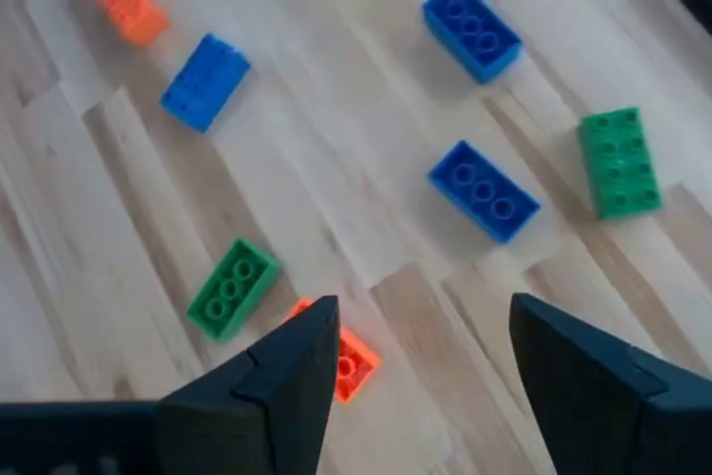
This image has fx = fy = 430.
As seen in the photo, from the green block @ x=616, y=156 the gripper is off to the left.
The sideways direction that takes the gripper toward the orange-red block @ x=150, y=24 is left.
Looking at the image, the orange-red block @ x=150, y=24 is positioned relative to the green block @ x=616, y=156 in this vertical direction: up.
